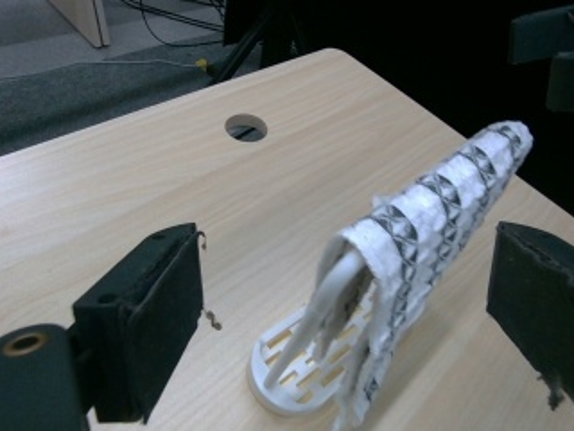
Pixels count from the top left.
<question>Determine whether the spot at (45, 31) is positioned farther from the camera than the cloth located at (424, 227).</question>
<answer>yes</answer>
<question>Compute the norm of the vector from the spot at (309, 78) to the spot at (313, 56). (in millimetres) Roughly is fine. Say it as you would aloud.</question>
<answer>fifty-nine millimetres</answer>
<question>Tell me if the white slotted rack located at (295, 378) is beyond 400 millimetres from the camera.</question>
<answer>no</answer>
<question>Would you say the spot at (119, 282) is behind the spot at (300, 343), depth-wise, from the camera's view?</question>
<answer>no</answer>
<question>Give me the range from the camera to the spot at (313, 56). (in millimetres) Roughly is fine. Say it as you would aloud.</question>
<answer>five hundred eighty-two millimetres</answer>
